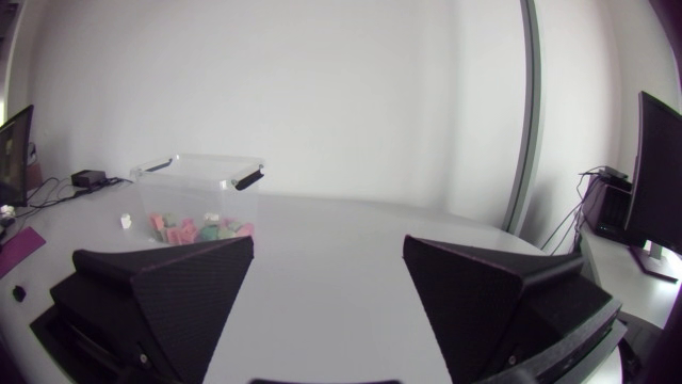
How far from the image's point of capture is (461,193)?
810mm

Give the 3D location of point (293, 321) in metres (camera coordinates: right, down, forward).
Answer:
(-0.055, 0.208, 0.310)

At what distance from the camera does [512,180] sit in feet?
2.587

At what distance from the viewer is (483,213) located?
0.830 m

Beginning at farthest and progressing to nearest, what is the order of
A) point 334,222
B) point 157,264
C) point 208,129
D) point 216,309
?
1. point 208,129
2. point 334,222
3. point 216,309
4. point 157,264

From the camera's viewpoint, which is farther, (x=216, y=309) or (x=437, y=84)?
(x=437, y=84)

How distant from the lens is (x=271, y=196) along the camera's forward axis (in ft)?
2.647

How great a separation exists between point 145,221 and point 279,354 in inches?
21.77

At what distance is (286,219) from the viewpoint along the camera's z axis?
643 mm

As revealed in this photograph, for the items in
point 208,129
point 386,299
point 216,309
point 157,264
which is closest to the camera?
point 157,264

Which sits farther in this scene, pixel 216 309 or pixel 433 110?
pixel 433 110

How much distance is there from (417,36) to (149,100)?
1031 mm

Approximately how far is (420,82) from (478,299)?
78.6cm

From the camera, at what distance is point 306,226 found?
2.002 ft

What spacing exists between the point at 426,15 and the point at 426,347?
896mm

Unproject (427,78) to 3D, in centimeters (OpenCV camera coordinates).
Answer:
(31.7, -33.2, 70.3)

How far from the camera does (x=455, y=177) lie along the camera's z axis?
794mm

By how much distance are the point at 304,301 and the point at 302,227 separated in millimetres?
261

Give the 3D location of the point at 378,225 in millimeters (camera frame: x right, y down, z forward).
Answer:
(128, 123, 636)

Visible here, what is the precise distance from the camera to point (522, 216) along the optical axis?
0.556m

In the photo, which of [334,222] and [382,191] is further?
[382,191]

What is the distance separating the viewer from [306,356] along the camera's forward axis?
24.9 centimetres

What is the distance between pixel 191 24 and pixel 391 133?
84.7 cm
